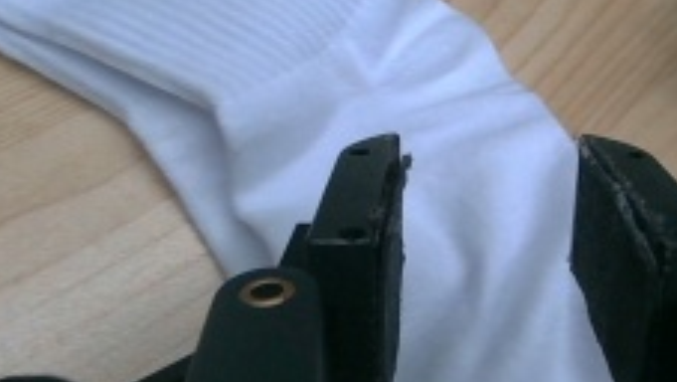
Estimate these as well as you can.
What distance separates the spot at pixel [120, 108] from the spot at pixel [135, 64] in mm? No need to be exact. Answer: 12
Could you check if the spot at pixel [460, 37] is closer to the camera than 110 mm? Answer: Nope.
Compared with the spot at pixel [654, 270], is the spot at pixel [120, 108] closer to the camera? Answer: Nope.
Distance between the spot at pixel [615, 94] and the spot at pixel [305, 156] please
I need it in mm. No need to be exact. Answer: 102
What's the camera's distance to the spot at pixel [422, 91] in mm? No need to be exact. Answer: 174
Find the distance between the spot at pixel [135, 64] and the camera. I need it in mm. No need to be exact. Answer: 154
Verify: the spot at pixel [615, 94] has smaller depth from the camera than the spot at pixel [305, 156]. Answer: Nope.
